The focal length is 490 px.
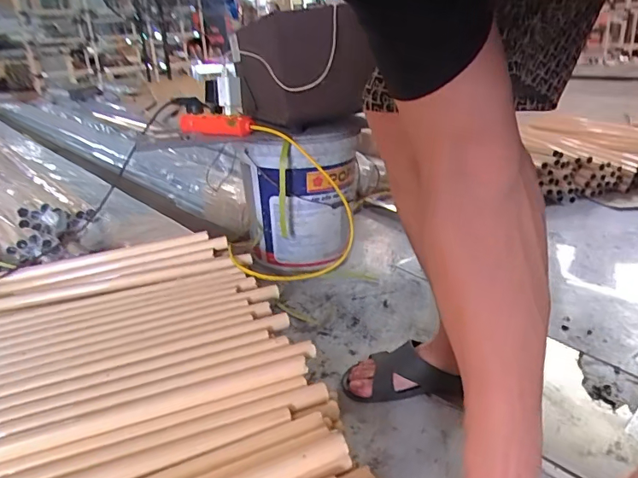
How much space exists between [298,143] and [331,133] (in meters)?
0.12

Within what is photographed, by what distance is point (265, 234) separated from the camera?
113.1cm

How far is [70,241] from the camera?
1.19m

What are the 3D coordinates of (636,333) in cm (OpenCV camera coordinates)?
(57.7, 17.1, 88.2)

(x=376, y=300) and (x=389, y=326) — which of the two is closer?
(x=389, y=326)

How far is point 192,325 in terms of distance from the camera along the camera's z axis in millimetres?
814

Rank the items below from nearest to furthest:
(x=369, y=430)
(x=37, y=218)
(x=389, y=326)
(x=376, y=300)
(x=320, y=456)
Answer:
(x=320, y=456) < (x=369, y=430) < (x=389, y=326) < (x=376, y=300) < (x=37, y=218)

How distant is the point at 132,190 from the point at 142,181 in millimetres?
60

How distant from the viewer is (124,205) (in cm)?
128.1

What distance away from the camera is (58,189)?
5.037ft

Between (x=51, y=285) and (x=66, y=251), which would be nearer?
(x=51, y=285)

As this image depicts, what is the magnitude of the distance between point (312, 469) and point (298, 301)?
1.723 ft

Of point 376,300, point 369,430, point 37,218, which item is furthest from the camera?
point 37,218

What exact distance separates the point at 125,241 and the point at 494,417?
3.247 ft

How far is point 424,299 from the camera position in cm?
103.3

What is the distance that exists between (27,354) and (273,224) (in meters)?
0.55

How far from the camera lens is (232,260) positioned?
3.291 feet

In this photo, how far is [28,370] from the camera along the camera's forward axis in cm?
71.0

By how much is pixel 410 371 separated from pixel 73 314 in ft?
1.96

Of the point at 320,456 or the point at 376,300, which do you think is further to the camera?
the point at 376,300

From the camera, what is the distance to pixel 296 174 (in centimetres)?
105.5

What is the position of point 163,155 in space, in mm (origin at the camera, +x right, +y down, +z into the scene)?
(-599, -321, 1874)

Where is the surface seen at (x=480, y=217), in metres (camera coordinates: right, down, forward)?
(0.115, -0.016, 0.346)
